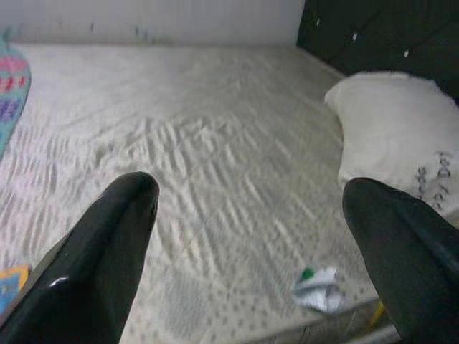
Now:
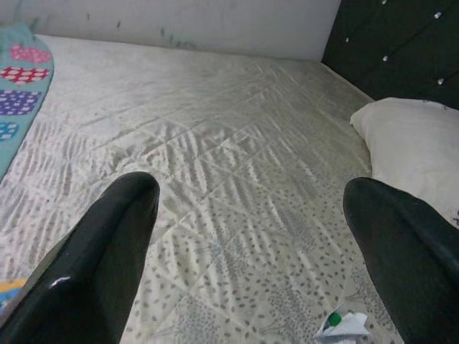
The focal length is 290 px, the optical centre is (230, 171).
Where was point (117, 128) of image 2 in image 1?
[97, 126]
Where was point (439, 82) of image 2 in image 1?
[405, 54]
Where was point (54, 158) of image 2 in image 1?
[39, 159]
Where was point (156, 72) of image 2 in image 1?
[133, 70]
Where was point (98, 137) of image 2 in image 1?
[80, 136]
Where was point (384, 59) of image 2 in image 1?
[354, 37]
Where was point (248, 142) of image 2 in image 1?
[225, 129]
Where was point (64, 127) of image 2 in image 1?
[46, 130]
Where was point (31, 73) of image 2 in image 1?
[9, 81]
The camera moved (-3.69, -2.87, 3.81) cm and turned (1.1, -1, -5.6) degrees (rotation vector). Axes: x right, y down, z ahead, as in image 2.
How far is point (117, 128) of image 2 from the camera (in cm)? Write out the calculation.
Match in image 1: (97, 126)
Lens distortion: small
Without the rotation = (97, 126) rotated by (-1.1, 1, 5.6) degrees = (108, 120)
Disparity in x = 108 − 117 = -9 px, too small to triangulate
Estimated depth ≈ 73.5 cm
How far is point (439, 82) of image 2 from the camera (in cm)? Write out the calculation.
Match in image 1: (405, 54)
Lens distortion: small
Without the rotation = (405, 54) rotated by (-1.1, 1, 5.6) degrees = (421, 77)
Disparity in x = 421 − 439 = -18 px
Pixels from centre = 421 − 230 = 191 px
Depth = (focal length × move right − pixels from centre × move ahead) ÷ disparity = (290 × (-3.69) − 191 × 3.81) ÷ (-18) = (-1070.1 − 727.71) ÷ (-18) = -1797.81 ÷ (-18) = 99.9 cm
